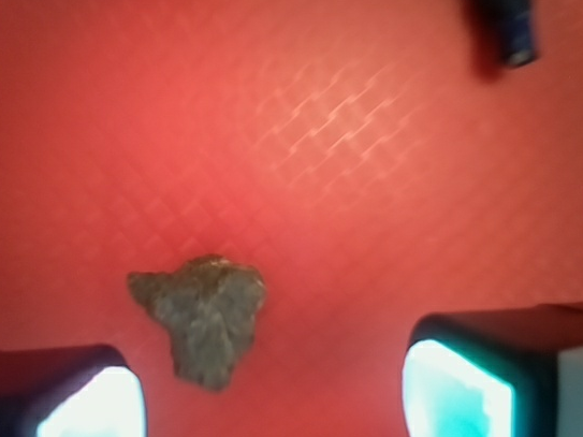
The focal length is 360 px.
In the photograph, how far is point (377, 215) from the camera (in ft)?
0.387

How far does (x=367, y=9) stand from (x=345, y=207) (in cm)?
6.5

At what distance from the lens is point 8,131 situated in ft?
0.348

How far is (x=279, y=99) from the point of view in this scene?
0.371 feet

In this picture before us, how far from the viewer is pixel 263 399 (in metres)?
0.118

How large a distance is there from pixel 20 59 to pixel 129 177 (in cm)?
5.3

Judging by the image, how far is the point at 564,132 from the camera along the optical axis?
12.2 centimetres

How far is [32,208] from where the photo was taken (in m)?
0.108

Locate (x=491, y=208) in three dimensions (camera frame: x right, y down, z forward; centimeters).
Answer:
(6.8, -0.3, 12.1)

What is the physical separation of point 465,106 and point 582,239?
67 mm

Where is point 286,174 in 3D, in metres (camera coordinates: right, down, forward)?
(-0.002, -0.014, 0.115)

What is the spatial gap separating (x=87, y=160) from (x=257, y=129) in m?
0.055

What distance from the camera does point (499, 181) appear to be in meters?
0.121

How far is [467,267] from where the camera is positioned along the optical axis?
12.2cm

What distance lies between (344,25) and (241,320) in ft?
0.316

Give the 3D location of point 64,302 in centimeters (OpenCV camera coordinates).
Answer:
(-7.5, 2.8, 11.1)

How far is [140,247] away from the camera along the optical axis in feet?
0.367

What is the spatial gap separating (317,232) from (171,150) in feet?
0.176
